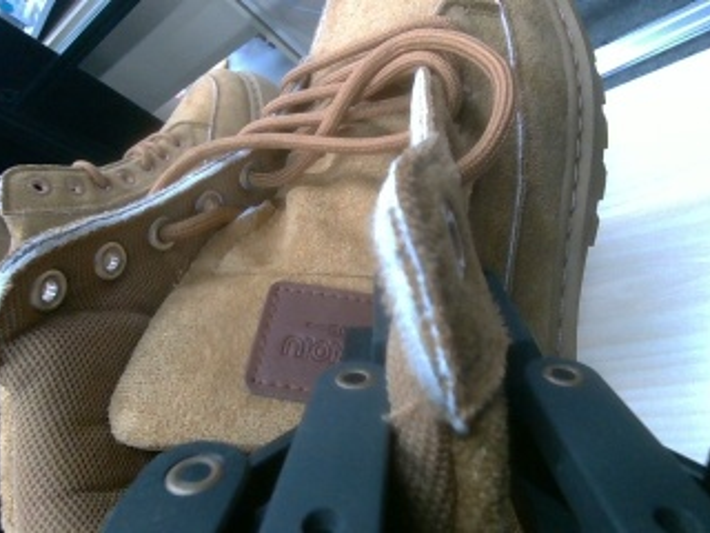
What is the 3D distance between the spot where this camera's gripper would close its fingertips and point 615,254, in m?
0.288

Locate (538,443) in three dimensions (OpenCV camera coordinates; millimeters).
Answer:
(26, 25, 66)

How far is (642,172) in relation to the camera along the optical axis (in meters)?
0.345

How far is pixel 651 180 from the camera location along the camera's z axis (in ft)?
1.111

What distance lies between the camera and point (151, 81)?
1.000 metres

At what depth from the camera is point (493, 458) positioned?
2.49 inches

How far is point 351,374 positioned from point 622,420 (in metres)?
0.039

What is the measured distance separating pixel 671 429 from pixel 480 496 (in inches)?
11.55

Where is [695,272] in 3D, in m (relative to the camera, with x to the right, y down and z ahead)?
(0.222, 0.004, 0.300)

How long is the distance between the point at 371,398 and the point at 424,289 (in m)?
0.018

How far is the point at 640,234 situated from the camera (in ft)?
1.089

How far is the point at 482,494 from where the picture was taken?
0.203 feet

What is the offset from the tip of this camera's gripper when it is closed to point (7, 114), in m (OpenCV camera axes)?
(-0.477, -0.209, 0.556)

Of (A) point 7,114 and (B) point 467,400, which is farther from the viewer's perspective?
(A) point 7,114

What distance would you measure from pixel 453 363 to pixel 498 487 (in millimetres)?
17

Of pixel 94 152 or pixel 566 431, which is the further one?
pixel 94 152

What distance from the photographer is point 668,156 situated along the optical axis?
33.5 centimetres

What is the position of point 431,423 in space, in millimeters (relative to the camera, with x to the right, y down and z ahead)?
(10, 21, 64)

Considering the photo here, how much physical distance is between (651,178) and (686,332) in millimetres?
116

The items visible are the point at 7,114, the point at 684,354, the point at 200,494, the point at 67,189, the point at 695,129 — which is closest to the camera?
the point at 200,494

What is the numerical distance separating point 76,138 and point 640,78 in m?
0.726

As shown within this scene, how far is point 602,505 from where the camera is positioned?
49mm

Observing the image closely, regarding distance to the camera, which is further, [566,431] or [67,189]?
[67,189]

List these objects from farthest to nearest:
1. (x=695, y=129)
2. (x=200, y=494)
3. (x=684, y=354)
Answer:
(x=695, y=129) → (x=684, y=354) → (x=200, y=494)

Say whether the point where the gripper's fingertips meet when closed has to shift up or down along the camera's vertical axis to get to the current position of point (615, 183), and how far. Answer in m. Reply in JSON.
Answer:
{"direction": "up", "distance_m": 0.070}

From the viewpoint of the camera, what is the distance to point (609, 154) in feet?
1.202

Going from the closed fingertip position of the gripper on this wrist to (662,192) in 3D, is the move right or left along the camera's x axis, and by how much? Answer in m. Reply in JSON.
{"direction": "right", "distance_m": 0.204}
